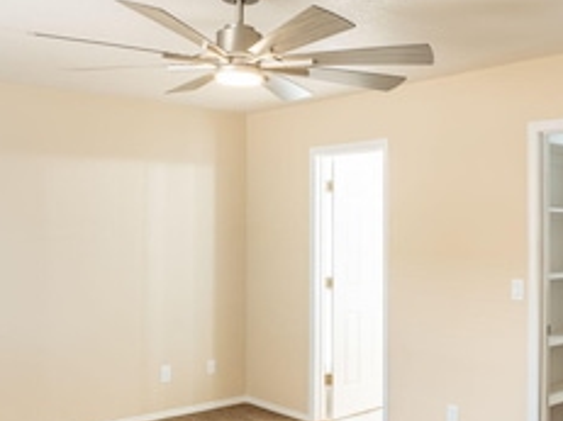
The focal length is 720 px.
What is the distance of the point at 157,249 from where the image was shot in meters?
5.79

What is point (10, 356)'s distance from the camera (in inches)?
201

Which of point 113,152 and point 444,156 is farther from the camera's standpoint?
point 113,152

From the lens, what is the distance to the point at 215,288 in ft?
20.1

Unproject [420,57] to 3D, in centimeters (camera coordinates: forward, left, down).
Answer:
(266, -53, -58)

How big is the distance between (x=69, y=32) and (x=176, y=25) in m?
1.52

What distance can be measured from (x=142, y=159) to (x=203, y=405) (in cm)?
208

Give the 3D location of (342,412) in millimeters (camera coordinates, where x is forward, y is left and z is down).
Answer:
(5737, -509, 1633)

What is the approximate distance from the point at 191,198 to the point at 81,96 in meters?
1.18

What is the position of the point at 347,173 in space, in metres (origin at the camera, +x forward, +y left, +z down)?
(5.85, -0.56, -0.30)

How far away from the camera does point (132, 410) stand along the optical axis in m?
5.64

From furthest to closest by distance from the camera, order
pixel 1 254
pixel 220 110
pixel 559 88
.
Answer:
pixel 220 110 > pixel 1 254 > pixel 559 88

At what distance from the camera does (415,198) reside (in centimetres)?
474

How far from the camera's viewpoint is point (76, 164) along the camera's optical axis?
212 inches

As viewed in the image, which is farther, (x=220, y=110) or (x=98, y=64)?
(x=220, y=110)

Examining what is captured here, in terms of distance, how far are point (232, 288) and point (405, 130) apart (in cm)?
225

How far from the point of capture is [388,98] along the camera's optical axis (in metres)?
4.91

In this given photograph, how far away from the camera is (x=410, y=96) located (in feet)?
15.6

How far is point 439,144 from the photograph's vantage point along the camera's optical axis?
15.1ft

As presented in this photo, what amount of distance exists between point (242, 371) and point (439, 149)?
283cm

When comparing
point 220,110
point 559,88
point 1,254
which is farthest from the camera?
point 220,110

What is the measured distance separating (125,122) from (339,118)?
165cm

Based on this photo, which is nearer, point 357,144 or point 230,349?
point 357,144
